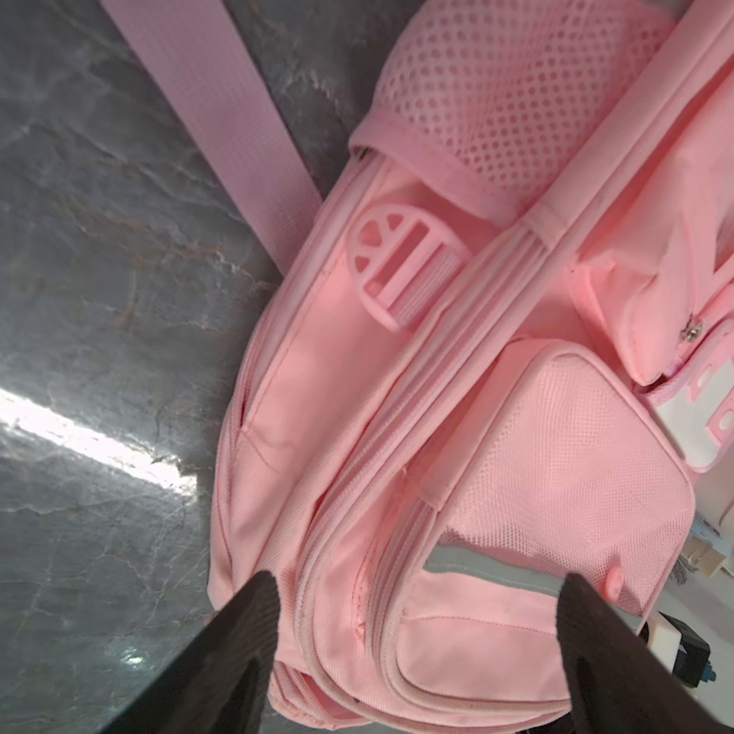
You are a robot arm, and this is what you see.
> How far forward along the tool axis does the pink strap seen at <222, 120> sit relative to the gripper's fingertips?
approximately 7.4 cm
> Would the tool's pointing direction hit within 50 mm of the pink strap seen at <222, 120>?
no
